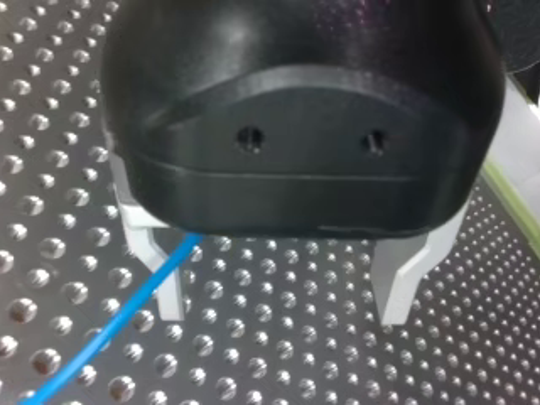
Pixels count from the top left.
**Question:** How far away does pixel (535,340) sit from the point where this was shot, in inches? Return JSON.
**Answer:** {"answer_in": 15.2}

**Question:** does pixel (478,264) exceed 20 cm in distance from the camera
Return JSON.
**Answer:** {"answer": true}

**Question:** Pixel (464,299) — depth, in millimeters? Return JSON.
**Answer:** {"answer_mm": 360}

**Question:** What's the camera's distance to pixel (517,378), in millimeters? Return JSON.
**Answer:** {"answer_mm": 348}

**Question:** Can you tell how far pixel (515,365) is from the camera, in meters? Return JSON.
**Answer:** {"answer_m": 0.354}

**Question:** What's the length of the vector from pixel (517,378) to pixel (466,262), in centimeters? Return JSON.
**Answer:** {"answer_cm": 8.7}

